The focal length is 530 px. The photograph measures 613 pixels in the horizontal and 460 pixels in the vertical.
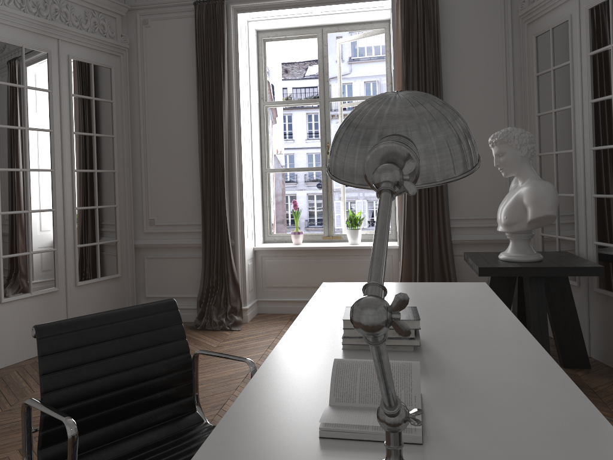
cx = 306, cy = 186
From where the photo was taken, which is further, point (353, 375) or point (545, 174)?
point (545, 174)

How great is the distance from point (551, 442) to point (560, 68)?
3625mm

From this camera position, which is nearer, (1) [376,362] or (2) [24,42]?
(1) [376,362]

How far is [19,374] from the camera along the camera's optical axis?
3866mm

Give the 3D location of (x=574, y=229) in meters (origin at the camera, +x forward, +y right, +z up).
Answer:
(3.99, 2.02, -0.32)

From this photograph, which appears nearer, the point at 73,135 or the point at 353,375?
the point at 353,375

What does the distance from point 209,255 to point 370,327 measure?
481cm

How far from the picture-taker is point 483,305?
7.73 feet

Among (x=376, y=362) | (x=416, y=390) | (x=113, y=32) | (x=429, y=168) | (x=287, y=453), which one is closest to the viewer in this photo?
(x=376, y=362)

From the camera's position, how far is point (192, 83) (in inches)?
206

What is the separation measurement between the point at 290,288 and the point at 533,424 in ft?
14.2

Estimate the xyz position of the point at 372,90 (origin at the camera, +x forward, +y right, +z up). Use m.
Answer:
(8.45, 1.05, 1.55)

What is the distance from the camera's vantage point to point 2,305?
158 inches

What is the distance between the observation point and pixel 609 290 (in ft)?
11.9

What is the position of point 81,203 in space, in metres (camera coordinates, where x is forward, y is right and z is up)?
(4.71, -2.01, -0.15)

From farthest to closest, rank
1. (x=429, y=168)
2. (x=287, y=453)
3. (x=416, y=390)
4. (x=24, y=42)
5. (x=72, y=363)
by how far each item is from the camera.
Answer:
(x=24, y=42) > (x=72, y=363) > (x=416, y=390) > (x=287, y=453) > (x=429, y=168)

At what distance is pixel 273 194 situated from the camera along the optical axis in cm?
860

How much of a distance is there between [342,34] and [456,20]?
12.9ft

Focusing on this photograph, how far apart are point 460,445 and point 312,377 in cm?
52

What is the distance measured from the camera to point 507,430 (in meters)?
1.18

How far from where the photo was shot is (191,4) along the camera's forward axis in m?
5.23

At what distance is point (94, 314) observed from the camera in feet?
5.52

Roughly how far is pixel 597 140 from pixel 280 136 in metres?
5.51
